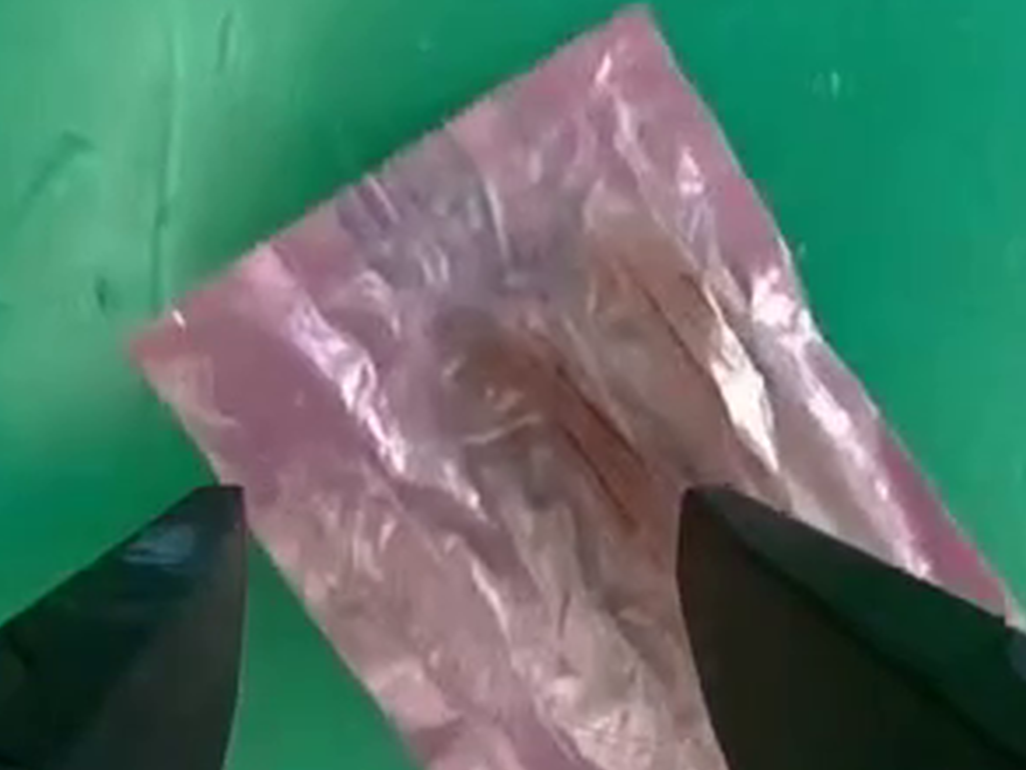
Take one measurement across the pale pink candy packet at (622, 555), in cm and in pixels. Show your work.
Real span ≈ 6.1 cm
Edge pixels: (386, 715), (862, 394)
Span in pixels = √((862 − 386)² + (715 − 394)²) = 574 px
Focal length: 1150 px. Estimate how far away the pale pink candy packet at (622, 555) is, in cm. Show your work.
Depth = focal length × real span ÷ span in pixels = 1150 × 6.1 ÷ 574 = 12.2 cm
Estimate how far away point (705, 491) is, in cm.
10.6
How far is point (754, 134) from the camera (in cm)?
12.0
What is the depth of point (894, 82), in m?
0.12
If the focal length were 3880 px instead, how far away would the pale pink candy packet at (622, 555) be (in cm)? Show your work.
Depth = focal length × real span ÷ span in pixels = 3880 × 6.1 ÷ 574 = 41.2 cm
